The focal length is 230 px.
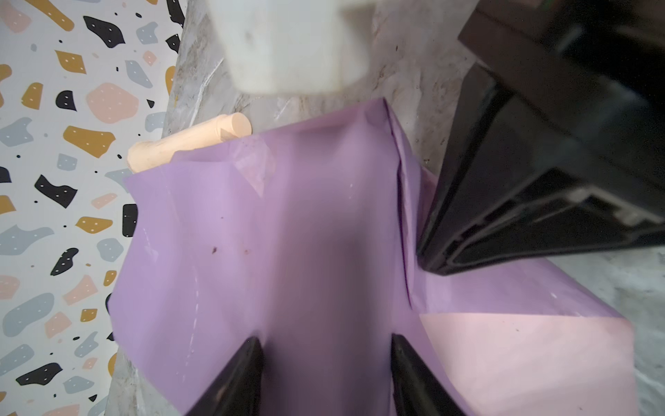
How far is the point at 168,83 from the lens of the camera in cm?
41.4

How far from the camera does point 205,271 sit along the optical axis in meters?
0.12

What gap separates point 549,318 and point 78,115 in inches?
21.92

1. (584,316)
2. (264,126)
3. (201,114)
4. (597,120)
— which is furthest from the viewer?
(201,114)

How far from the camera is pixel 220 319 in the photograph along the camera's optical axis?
0.12 meters

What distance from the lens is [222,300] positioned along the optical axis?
117 mm

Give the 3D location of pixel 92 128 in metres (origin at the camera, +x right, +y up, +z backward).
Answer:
(-0.361, 0.133, -0.356)

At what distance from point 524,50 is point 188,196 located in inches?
5.82

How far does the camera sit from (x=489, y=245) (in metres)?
0.10

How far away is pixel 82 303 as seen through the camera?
0.38 metres

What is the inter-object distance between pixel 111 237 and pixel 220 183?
0.42 m

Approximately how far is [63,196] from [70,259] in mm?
94

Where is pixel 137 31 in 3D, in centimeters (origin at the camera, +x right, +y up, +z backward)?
(-30.6, 28.4, -37.3)

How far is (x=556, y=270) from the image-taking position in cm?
10.2

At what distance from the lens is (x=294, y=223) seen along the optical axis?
0.10m

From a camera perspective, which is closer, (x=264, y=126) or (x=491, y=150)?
(x=491, y=150)

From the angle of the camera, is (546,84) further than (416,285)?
No

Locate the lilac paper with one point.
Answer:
(324, 216)
